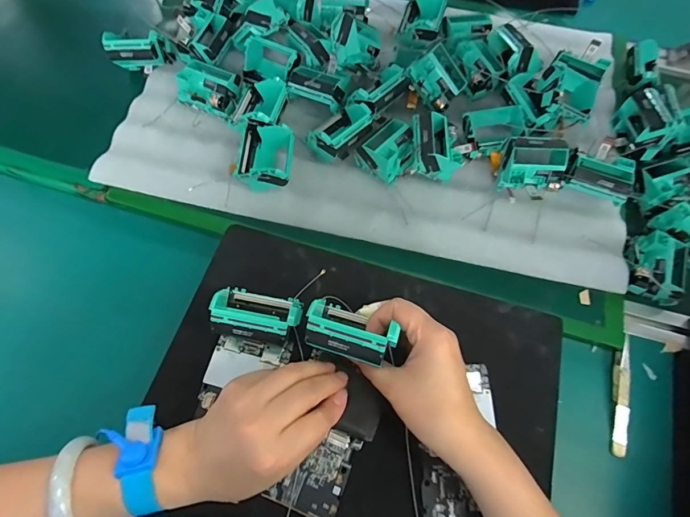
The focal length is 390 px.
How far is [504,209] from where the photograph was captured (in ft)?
1.462

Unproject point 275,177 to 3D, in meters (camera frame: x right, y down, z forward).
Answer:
(-0.075, -0.088, 0.422)

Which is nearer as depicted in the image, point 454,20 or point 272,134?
point 272,134

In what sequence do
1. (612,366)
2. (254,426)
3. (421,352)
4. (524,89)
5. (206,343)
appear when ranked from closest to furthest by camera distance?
(254,426)
(421,352)
(206,343)
(612,366)
(524,89)

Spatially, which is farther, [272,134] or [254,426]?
[272,134]

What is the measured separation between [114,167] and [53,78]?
1.719 ft

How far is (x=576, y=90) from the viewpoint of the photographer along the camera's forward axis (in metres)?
0.478

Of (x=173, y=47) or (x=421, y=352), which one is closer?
(x=421, y=352)

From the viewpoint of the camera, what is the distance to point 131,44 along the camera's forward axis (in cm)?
47.6

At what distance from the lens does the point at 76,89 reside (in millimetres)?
826

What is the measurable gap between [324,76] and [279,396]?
0.363 meters

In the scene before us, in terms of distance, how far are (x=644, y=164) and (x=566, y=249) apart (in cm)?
16.3

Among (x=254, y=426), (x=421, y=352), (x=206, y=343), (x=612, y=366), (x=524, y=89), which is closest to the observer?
(x=254, y=426)

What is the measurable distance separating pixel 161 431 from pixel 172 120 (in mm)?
369

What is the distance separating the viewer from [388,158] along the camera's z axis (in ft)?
1.405

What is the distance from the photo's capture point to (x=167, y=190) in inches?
17.84

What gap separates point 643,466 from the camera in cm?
37.0

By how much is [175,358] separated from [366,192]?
0.863ft

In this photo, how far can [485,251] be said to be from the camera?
43.3 centimetres

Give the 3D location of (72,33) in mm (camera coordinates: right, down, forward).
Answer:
(-524, -433, 749)

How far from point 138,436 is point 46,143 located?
0.854 meters

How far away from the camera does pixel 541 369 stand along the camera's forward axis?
13.79 inches

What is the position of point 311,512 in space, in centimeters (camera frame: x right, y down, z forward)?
(-2.5, 19.4, 29.6)
